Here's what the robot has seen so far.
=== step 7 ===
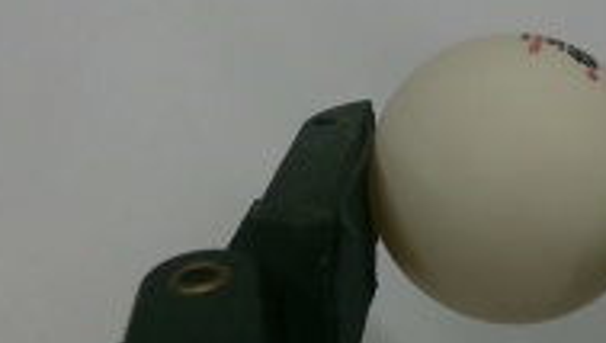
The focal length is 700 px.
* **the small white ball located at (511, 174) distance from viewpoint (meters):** 0.073
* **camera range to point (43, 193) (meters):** 0.189
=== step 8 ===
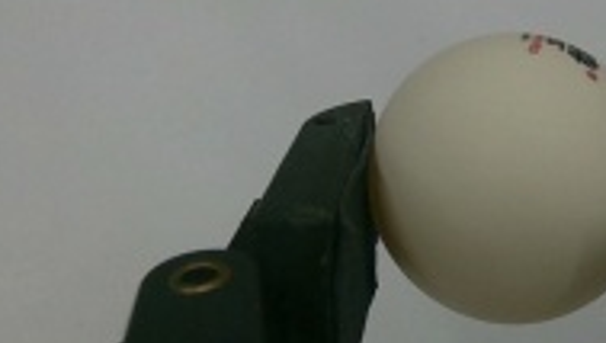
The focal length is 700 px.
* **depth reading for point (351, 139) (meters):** 0.091
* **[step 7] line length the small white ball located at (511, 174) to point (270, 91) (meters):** 0.129
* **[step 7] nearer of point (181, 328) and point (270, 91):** point (181, 328)
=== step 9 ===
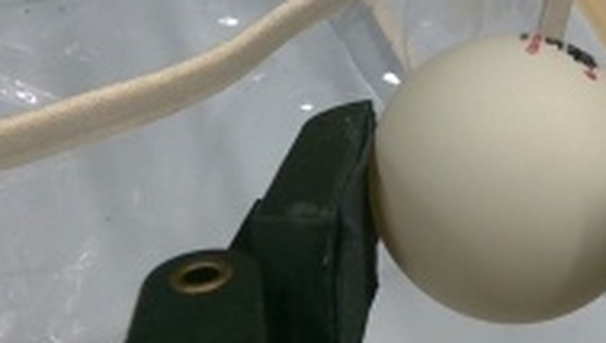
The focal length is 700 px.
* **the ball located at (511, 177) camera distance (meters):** 0.079
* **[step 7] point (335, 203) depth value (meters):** 0.075
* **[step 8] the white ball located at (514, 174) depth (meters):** 0.076
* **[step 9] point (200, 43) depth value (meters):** 0.388
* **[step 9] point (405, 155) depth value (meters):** 0.087
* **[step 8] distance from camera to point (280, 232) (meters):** 0.074
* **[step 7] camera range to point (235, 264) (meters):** 0.074
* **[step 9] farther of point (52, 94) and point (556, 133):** point (52, 94)
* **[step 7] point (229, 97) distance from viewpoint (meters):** 0.197
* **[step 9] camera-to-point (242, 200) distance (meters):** 0.349
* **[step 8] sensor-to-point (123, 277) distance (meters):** 0.202
